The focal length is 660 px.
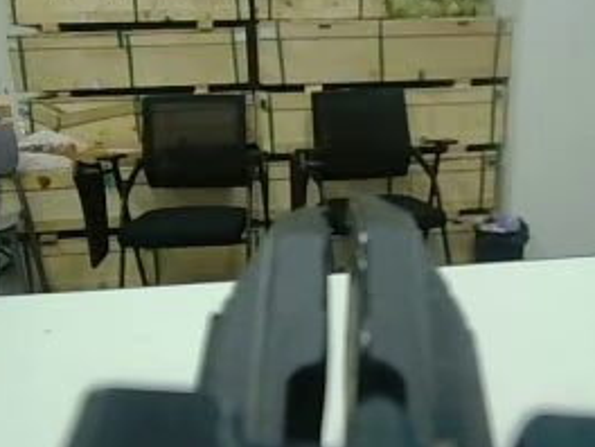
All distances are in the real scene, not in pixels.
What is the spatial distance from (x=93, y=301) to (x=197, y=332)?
144mm

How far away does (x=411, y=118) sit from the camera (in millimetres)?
3262

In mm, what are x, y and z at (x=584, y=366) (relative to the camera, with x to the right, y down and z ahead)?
(204, 101, 454)

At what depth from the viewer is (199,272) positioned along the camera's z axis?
9.611 ft

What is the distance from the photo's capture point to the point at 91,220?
2729 millimetres

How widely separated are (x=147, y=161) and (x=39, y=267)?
0.70 metres

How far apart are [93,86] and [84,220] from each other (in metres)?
0.86

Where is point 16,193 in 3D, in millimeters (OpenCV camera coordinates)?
(-1230, -128, 3012)

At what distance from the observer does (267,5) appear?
3.30 m

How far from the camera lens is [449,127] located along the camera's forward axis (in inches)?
128.73

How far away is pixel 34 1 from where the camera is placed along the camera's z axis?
325.4 cm

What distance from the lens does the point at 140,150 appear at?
3165mm

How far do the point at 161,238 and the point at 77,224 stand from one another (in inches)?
23.53

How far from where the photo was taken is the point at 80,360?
0.52m

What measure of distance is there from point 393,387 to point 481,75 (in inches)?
134.55

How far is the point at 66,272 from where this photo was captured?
3.05 m

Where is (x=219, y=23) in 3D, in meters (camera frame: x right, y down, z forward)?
(-0.367, -0.945, 3.282)

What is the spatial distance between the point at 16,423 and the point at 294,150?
9.290 feet
